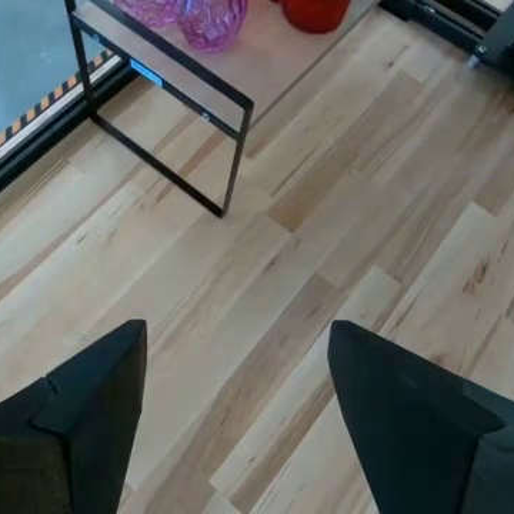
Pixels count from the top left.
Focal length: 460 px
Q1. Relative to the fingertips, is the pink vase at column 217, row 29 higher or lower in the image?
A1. The pink vase at column 217, row 29 is higher in the image.

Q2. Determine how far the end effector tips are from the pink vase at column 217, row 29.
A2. Distance is 34.7 cm.

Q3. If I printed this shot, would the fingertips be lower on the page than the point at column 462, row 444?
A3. No.

